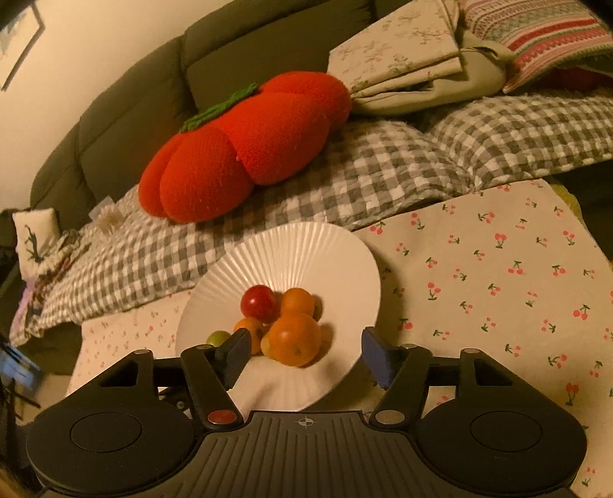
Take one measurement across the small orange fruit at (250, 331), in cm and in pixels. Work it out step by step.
Physical size ≈ 2.7 cm
Edge pixels: (241, 319), (260, 343)
Size in the image = √((260 − 241)² + (343 − 319)²) = 31 px
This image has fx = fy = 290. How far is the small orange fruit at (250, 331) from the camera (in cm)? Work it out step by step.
Distance = focal length × physical size / size in the image = 290 × 2.7 / 31 = 25.3 cm
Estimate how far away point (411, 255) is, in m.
0.269
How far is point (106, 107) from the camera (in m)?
0.738
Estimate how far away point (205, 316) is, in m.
0.293
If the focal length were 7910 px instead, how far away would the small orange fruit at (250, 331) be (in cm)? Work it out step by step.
Distance = focal length × physical size / size in the image = 7910 × 2.7 / 31 = 688.9 cm
